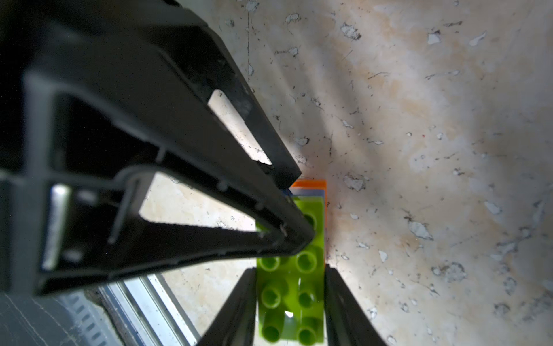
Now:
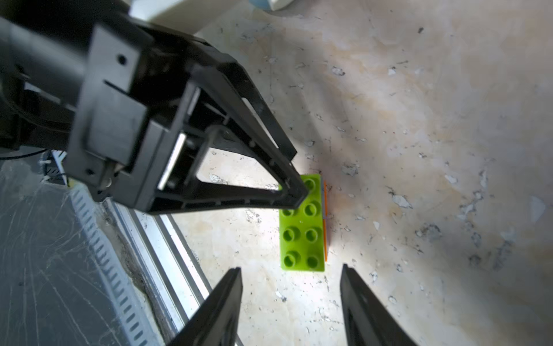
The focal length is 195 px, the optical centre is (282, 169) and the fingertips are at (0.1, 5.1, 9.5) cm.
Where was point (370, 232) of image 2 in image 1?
[374, 263]
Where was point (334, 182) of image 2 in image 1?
[333, 196]
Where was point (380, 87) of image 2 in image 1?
[412, 64]
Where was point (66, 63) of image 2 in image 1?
out of view
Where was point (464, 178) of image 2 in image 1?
[511, 208]
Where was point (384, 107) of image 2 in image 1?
[414, 96]
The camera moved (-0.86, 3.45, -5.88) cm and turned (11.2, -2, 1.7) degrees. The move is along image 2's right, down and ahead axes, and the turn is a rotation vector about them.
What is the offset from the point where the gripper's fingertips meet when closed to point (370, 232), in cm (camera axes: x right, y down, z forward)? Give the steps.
In image 1: (374, 263)
Lens distortion: small
With the camera's turn undone = (374, 263) rotated by (-11.2, 2, -1.7) degrees = (399, 315)
Disparity in y = 315 - 232 = 83 px
Pixels from centre = 315 - 169 = 146 px
Depth = (focal length * move down - pixels from centre * move ahead) / disparity = (195 * 3.45 - 146 * (-5.88)) / 83 = (672.75 - (-858.48)) / 83 = 1531.23 / 83 = 18.4 cm
Right of the camera ≈ 8.3 cm
Down from the camera ≈ 5.6 cm
Offset = (right, down, depth) - fingertips = (8.3, 5.6, 18.4) - (0.1, 5.1, 9.5) = (8.2, 0.5, 8.9) cm
Between the fingers? no
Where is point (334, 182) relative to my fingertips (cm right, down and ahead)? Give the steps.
In image 1: (333, 196)
Lens distortion: small
With the camera's turn undone = (333, 196) rotated by (-11.2, 2, -1.7) degrees = (344, 235)
Disparity in y = 235 - 182 = 53 px
Pixels from centre = 235 - 169 = 66 px
Depth = (focal length * move down - pixels from centre * move ahead) / disparity = (195 * 3.45 - 66 * (-5.88)) / 53 = (672.75 - (-388.08)) / 53 = 1060.83 / 53 = 20.0 cm
Right of the camera = (x - centre x) * depth / focal length = (334 - 282) * 20.0 / 195 = 5.3 cm
Down from the camera = (y - centre y) * depth / focal length = (182 - 169) * 20.0 / 195 = 1.3 cm
Offset = (right, down, depth) - fingertips = (5.3, 1.3, 20.0) - (0.1, 5.1, 9.5) = (5.2, -3.8, 10.5) cm
Between the fingers? no
